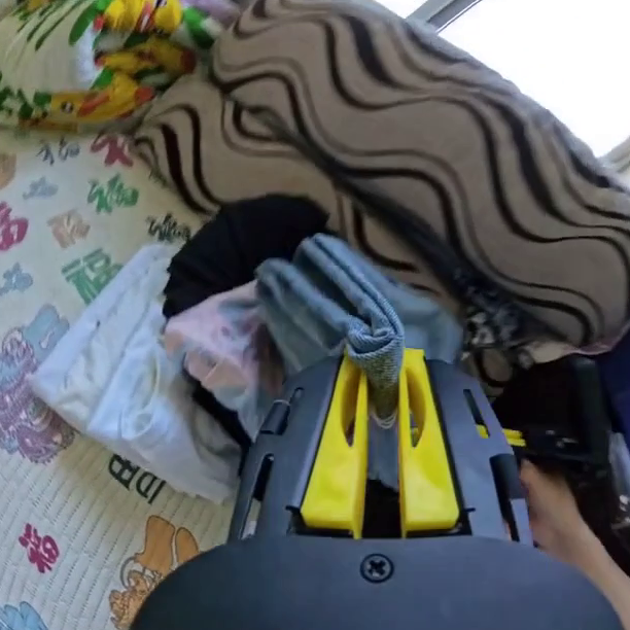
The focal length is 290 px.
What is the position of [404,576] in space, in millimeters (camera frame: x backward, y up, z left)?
(-38, -48, -14)

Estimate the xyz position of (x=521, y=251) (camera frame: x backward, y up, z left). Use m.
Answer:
(-0.377, 0.110, -0.321)

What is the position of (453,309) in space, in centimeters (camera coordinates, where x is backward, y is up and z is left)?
(-48.6, 1.3, -25.0)

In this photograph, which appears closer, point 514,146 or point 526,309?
point 514,146

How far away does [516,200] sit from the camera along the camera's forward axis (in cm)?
35.3

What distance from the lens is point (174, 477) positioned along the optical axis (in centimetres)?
24.8

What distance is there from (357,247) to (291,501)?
0.474 metres

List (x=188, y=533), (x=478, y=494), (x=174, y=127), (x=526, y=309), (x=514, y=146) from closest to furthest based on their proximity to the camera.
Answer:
(x=478, y=494) < (x=188, y=533) < (x=514, y=146) < (x=526, y=309) < (x=174, y=127)

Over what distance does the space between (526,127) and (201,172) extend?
592 millimetres

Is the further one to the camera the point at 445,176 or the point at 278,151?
the point at 278,151

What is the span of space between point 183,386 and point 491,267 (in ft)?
1.539

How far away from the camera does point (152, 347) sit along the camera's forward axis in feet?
0.927

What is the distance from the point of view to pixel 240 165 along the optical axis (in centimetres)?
51.8

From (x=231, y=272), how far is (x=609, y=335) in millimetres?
637

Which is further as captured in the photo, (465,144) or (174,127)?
(174,127)

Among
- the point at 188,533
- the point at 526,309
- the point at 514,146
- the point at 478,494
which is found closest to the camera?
the point at 478,494

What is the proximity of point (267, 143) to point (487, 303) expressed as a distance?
51.2 centimetres

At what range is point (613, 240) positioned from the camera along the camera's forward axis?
287mm

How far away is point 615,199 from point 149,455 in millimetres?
709

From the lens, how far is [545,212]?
1.101 ft

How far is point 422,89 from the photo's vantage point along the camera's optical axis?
14.30 inches

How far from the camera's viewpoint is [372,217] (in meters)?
0.496

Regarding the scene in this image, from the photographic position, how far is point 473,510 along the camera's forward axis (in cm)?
5.1
